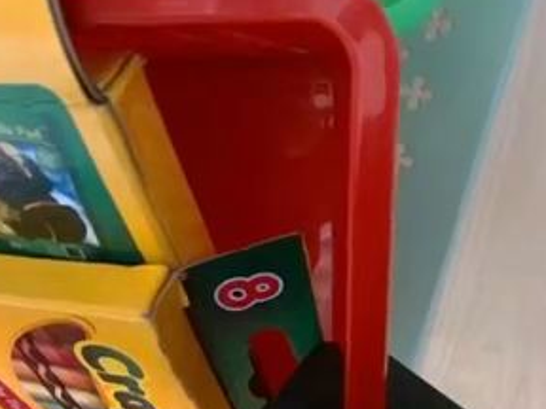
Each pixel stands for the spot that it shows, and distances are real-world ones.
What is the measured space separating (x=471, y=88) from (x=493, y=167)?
3.8 centimetres

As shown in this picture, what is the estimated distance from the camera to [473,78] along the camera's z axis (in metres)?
0.285

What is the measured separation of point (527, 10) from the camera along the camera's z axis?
0.276 m

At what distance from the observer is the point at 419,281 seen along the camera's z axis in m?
0.300

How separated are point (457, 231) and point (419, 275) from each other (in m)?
0.028

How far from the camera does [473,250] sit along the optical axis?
11.48 inches

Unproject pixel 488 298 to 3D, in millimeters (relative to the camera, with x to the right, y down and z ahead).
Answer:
(104, 45, 291)

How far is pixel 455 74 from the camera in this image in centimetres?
28.7

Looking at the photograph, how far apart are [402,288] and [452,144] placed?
74 mm

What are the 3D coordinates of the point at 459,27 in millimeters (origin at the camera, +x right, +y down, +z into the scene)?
(85, -80, 285)

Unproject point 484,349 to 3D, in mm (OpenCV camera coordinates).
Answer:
(104, 71, 294)

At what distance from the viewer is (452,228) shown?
0.962 ft

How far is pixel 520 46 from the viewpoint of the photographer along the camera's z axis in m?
0.278

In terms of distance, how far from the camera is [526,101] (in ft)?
0.915

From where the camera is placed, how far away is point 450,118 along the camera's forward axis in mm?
290
